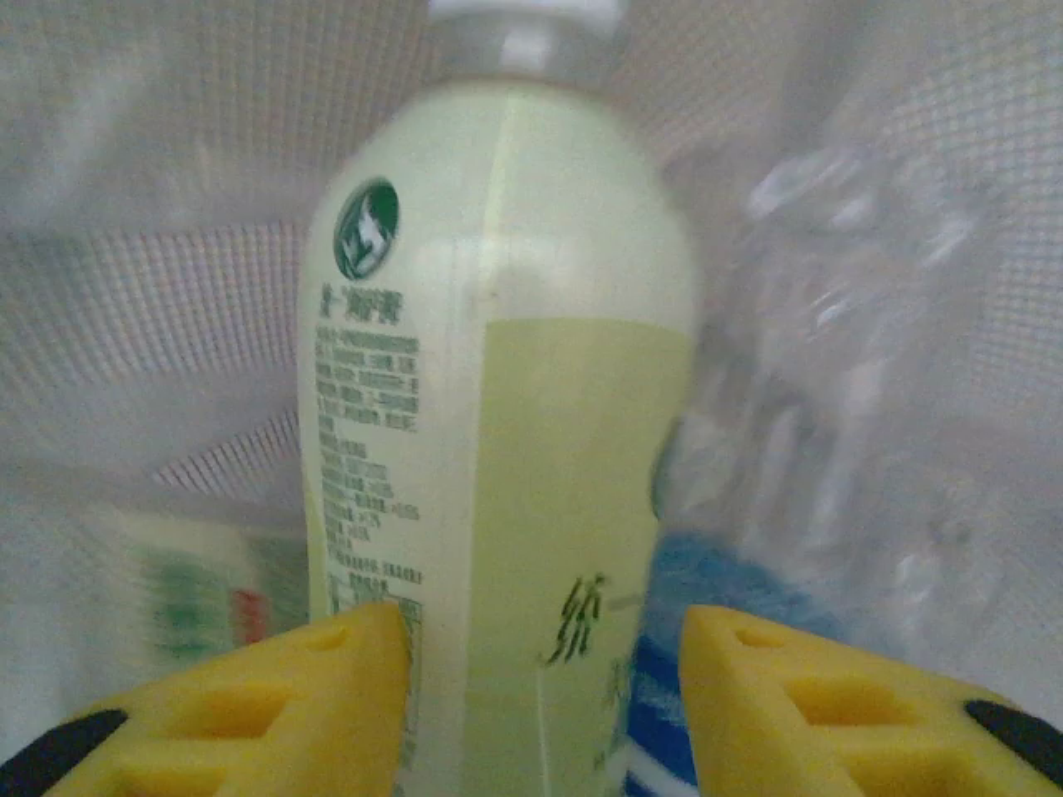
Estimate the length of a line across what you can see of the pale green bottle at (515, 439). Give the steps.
Actual span: about 5.5 cm
Edge pixels: (301, 439), (665, 439)
Span in pixels = 665 - 301 = 364 px
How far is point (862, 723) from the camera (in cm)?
7.1
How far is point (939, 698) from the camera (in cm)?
6.4
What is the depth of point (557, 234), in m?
0.084
